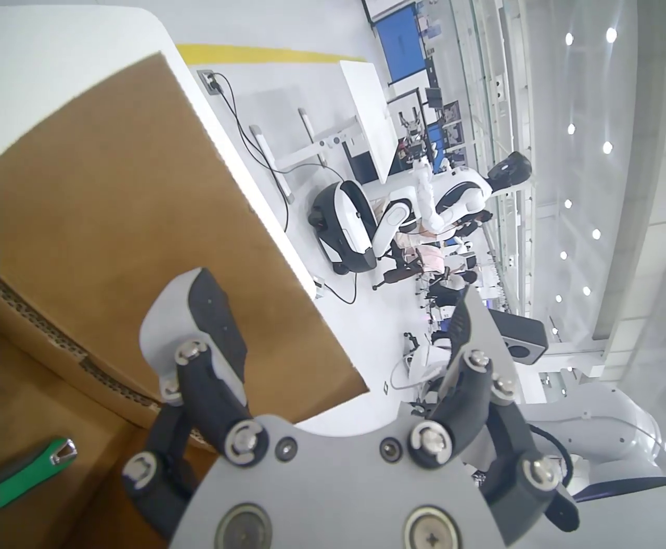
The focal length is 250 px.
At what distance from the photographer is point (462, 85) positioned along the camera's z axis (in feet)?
16.767

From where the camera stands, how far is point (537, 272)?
6.165 m

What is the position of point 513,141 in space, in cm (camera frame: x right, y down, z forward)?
(370.1, -284.7, 512.4)

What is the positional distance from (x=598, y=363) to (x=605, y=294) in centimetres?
151.6

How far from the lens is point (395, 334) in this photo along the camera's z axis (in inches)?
127.46

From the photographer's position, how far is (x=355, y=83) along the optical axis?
1.221m

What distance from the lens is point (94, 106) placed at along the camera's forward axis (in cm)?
8.3

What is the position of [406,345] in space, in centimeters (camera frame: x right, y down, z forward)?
(93.8, 102.2, 353.9)

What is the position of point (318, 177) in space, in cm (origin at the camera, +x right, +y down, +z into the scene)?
(-18.1, -79.9, 203.7)

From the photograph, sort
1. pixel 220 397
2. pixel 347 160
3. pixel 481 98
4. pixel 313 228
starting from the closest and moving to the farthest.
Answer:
pixel 220 397 < pixel 313 228 < pixel 347 160 < pixel 481 98

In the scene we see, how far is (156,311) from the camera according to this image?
3.24 inches

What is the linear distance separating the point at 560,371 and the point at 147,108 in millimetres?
8183

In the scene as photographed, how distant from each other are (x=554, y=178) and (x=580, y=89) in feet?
5.770

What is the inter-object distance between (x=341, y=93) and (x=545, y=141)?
4.783 meters

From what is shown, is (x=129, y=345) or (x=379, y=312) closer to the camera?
(x=129, y=345)

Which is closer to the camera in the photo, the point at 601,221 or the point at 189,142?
the point at 189,142

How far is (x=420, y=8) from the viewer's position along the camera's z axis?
428.6cm

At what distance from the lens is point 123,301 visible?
11.4 centimetres

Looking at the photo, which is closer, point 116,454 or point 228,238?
point 228,238

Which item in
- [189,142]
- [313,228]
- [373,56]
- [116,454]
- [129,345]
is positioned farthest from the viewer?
[373,56]

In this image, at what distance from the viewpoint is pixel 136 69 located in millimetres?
83

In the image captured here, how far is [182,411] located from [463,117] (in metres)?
7.005

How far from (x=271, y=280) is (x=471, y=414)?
10.0 cm
